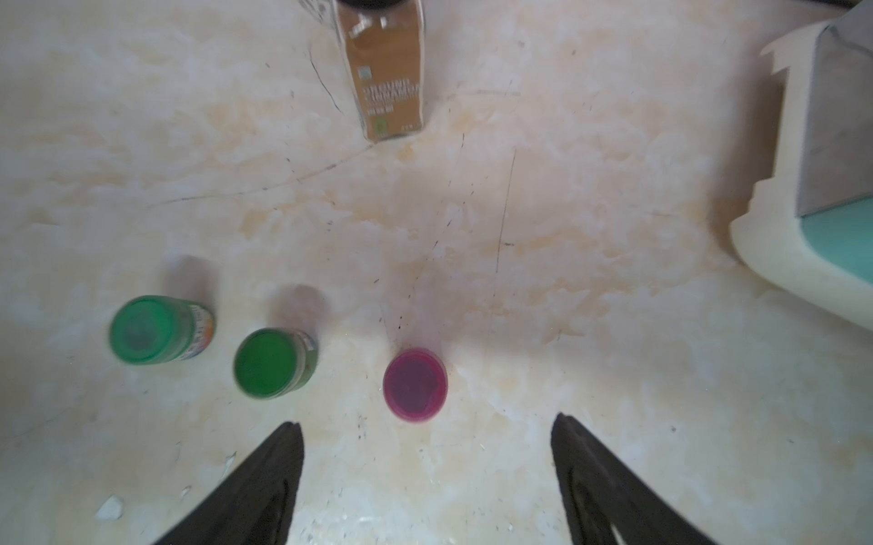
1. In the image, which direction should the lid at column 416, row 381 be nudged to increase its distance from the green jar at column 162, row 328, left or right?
Right
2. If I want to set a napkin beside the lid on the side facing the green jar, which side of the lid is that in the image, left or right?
Left
